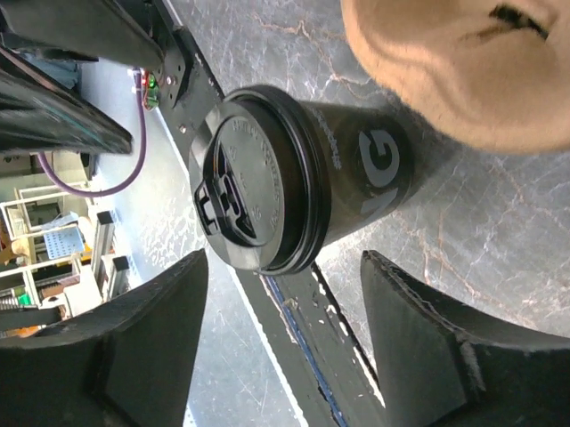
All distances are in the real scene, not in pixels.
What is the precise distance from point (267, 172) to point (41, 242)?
3846 millimetres

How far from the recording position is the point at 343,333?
29.6cm

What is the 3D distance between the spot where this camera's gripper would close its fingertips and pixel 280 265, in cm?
2.2

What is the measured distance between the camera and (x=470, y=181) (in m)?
0.194

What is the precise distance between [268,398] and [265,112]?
0.345 meters

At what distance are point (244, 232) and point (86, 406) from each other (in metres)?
0.119

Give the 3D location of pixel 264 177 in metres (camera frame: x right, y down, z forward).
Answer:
(-0.009, -0.015, 0.159)

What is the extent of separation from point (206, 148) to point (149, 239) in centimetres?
47.3

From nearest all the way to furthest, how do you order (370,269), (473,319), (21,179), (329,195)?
(473,319)
(370,269)
(329,195)
(21,179)

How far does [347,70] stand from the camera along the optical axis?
0.794ft

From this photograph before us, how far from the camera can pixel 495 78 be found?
11.8cm

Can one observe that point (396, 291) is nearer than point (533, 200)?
Yes

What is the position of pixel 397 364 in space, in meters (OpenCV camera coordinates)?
(0.030, 0.040, 0.102)

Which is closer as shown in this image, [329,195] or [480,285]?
[329,195]

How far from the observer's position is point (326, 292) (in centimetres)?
30.1

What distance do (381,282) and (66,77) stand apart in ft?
2.748

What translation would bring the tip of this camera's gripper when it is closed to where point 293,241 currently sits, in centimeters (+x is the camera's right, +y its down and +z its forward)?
(0.4, -0.6, 1.0)

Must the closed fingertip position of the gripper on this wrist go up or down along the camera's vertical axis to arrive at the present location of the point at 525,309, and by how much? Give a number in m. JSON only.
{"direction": "down", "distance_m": 0.029}

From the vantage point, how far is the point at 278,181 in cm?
15.1

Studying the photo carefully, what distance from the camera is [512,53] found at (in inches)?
4.86

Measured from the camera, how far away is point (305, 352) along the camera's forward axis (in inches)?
13.19

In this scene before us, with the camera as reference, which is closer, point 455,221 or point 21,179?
point 455,221

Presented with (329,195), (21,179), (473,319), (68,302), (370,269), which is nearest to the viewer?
(473,319)

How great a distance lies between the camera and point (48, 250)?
3.100 meters

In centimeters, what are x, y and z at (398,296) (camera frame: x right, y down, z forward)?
(3.0, 2.2, 10.0)

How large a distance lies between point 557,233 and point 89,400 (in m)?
0.186

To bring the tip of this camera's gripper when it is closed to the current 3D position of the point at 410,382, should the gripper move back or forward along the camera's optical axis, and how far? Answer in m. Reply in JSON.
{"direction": "back", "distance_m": 0.058}
